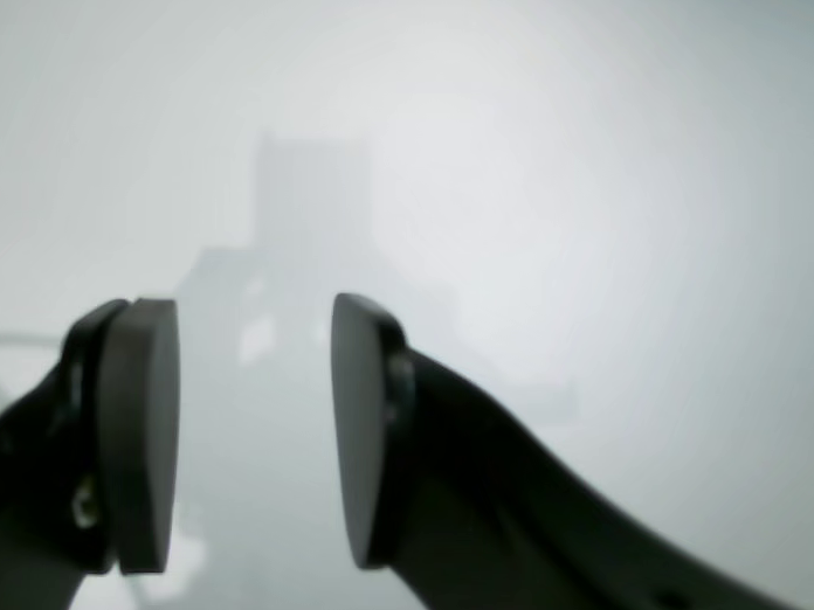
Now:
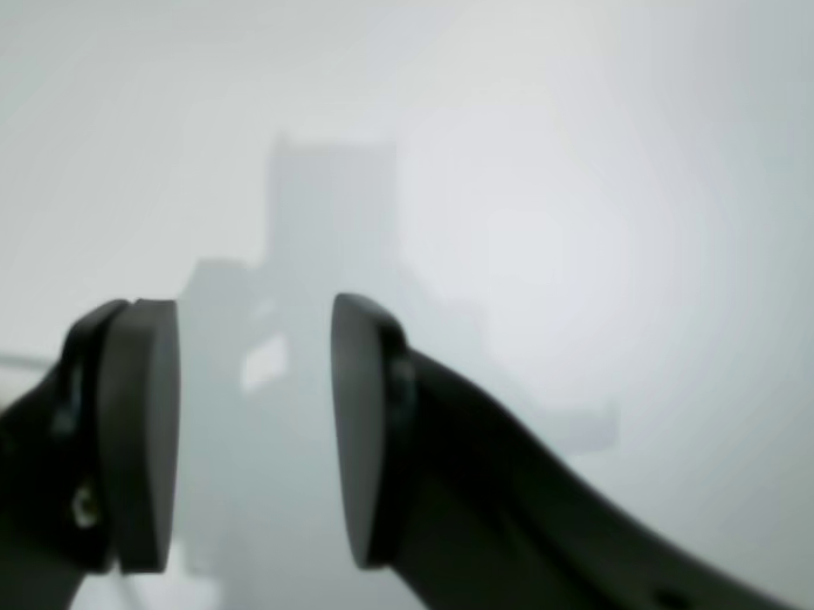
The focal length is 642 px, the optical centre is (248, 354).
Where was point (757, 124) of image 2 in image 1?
[585, 218]
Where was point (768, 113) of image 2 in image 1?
[594, 206]
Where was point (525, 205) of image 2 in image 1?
hidden
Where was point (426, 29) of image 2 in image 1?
[265, 186]
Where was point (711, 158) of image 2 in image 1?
[548, 256]
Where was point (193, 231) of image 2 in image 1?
hidden
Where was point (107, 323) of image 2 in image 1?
on the gripper
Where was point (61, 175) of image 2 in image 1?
out of view
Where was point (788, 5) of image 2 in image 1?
[596, 104]
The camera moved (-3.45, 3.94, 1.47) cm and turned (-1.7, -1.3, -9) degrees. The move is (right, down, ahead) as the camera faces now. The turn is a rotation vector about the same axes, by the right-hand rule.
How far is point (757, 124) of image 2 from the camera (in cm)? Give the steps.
Same point in image 1: (585, 218)
Lens distortion: small
With the camera's turn undone = (585, 218) rotated by (1.7, 1.3, 9) degrees = (625, 253)
Shift in x = 625 − 757 = -132 px
Pixels from centre = 625 − 248 = 377 px
Depth = (focal length × move right − pixels from centre × move ahead) ÷ shift = (642 × (-3.45) − 377 × 1.47) ÷ (-132) = (-2214.9 − 554.19) ÷ (-132) = -2769.09 ÷ (-132) = 21.0 cm
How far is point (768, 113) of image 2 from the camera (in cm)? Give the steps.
Same point in image 1: (594, 206)
Lens distortion: small
With the camera's turn undone = (594, 206) rotated by (1.7, 1.3, 9) degrees = (636, 242)
Shift in x = 636 − 768 = -132 px
Pixels from centre = 636 − 248 = 388 px
Depth = (focal length × move right − pixels from centre × move ahead) ÷ shift = (642 × (-3.45) − 388 × 1.47) ÷ (-132) = (-2214.9 − 570.36) ÷ (-132) = -2785.26 ÷ (-132) = 21.1 cm
